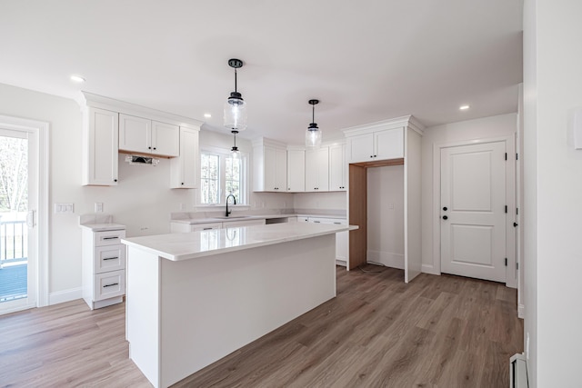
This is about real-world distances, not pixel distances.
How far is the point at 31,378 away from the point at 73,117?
284 cm

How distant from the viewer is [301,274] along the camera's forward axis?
9.27ft

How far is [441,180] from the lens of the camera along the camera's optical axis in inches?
169

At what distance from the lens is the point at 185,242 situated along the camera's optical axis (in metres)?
1.91

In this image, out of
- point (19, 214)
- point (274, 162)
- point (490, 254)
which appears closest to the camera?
point (19, 214)

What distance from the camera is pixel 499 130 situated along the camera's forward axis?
382 centimetres

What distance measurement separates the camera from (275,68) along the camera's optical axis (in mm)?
2477

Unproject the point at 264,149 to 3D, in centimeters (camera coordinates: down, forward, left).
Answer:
(-90, 529, 54)

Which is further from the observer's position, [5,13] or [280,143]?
[280,143]

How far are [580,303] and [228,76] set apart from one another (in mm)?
2841

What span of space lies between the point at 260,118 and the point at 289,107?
671 millimetres

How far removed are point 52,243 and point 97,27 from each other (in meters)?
2.64

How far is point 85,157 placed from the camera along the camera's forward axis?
3.22 m

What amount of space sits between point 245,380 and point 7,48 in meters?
3.21

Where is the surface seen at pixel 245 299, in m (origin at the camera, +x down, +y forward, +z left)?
(0.90, 2.24, 0.38)

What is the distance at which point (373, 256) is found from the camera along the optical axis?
5070mm

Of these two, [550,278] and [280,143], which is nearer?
[550,278]

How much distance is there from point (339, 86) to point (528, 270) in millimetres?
2264

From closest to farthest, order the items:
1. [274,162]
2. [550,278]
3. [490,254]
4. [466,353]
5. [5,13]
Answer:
[550,278], [5,13], [466,353], [490,254], [274,162]

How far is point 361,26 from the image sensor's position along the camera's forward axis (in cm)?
188

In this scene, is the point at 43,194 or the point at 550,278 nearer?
the point at 550,278

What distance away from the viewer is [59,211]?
125 inches

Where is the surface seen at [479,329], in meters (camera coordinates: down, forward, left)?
(1.30, 2.53, -1.81)
